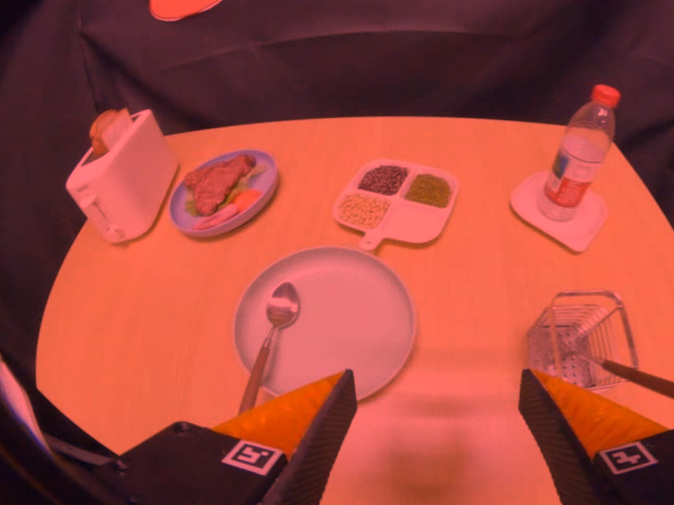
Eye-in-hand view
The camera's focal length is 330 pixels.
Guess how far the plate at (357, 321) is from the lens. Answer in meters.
0.359 metres

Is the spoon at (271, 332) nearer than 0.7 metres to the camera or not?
yes

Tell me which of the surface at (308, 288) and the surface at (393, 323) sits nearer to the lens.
the surface at (393, 323)

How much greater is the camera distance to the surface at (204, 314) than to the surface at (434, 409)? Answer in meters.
0.126 metres

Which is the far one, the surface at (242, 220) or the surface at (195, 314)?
the surface at (242, 220)

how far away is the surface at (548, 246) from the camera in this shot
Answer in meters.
0.367 metres

